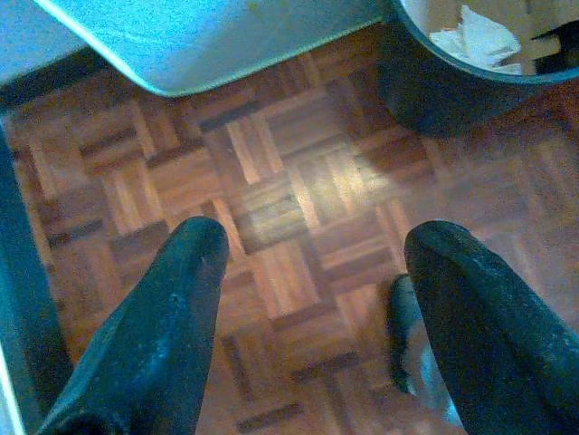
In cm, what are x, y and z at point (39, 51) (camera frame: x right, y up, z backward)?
(-45.6, 30.1, -65.3)

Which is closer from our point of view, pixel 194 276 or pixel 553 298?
pixel 194 276

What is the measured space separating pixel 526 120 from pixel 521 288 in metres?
0.695

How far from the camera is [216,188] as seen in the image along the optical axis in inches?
26.20

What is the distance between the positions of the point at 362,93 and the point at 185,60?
308 mm

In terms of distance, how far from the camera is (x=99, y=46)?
479mm

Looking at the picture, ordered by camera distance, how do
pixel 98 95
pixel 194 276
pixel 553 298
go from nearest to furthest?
pixel 194 276, pixel 553 298, pixel 98 95

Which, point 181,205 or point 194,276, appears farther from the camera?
point 181,205

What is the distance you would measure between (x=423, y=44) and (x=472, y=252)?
1.309 feet

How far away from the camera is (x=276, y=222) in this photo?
2.150 feet

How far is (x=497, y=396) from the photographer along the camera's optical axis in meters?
0.063

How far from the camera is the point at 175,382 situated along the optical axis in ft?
0.198

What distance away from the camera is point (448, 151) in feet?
2.091

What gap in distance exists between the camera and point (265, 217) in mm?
657

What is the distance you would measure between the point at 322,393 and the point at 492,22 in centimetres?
63.5

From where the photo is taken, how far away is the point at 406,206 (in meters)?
0.640

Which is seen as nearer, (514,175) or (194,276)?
(194,276)

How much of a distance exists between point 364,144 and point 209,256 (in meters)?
0.599

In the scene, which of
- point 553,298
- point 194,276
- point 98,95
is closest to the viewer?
point 194,276

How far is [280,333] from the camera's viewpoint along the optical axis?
25.39 inches

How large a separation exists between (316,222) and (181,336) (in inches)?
23.28

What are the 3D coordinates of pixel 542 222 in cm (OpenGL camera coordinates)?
(43.0, -0.8, -62.0)

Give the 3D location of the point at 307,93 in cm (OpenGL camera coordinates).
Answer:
(2.8, 22.4, -65.8)
